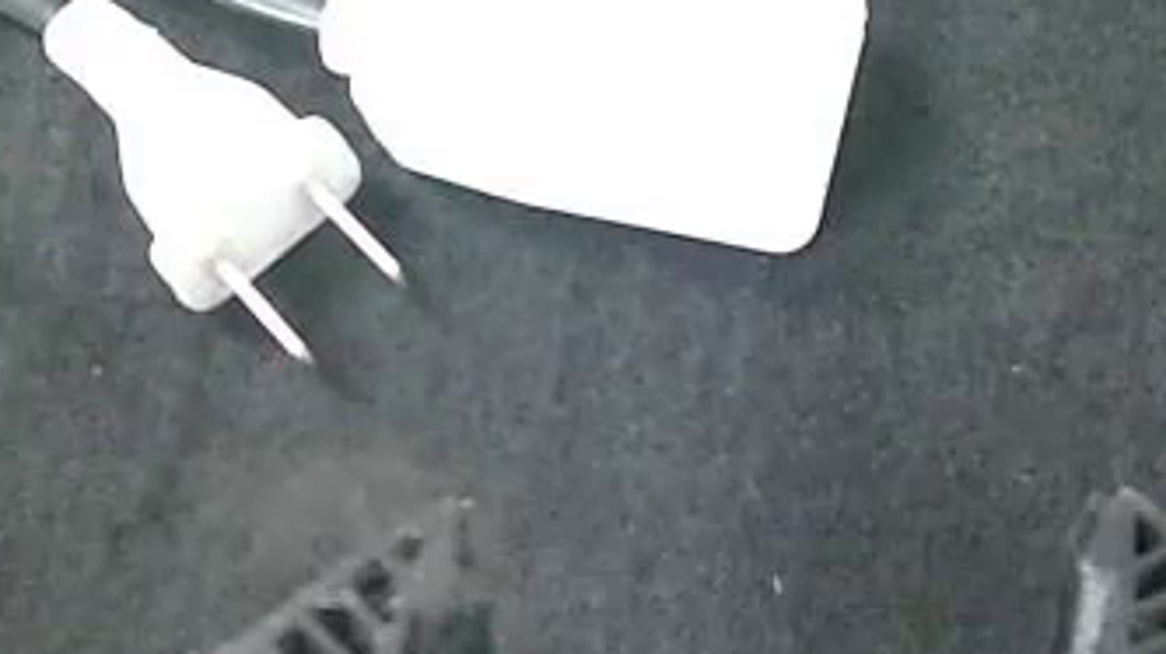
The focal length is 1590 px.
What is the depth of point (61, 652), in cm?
17.0
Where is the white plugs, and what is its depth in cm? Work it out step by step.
Location: (194, 162)
Endpoints: (134, 208), (319, 116)
Apparent size = √((319 − 134)² + (208 − 116)²) = 207 px
Actual size ≈ 2.3 cm
Depth = focal length × actual size ÷ apparent size = 1590 × 2.3 ÷ 207 = 17.7 cm
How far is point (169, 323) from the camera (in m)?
0.179
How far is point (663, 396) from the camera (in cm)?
17.0
